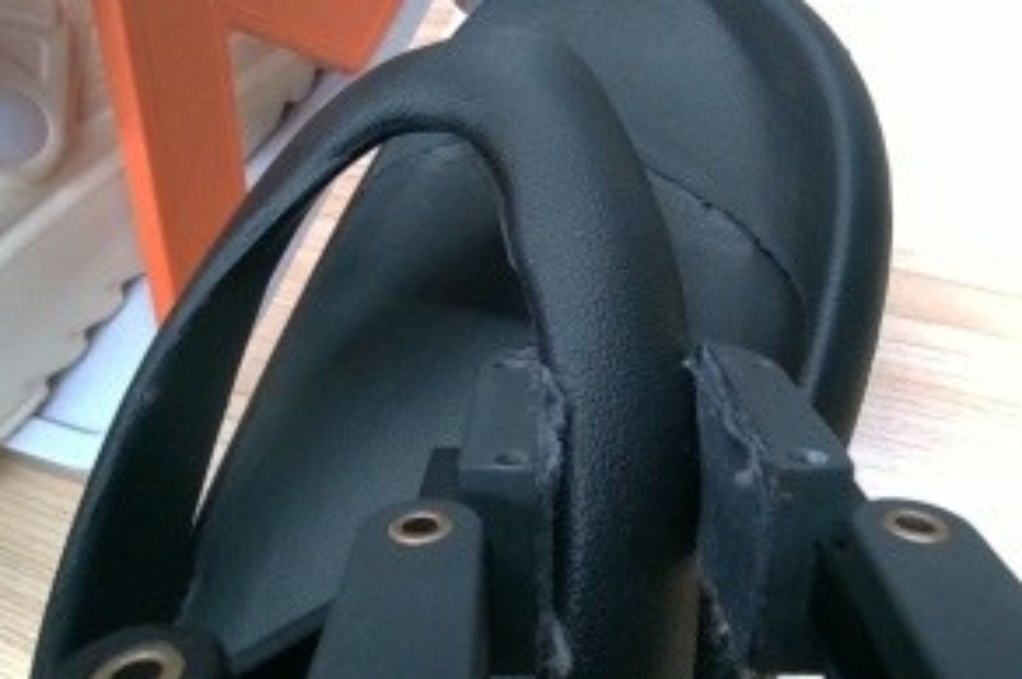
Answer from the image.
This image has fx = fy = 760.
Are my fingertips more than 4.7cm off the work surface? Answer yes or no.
Yes
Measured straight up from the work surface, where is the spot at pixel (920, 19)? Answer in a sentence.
It's 0.0cm up.
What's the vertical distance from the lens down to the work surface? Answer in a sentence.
The camera is at 17.1cm.
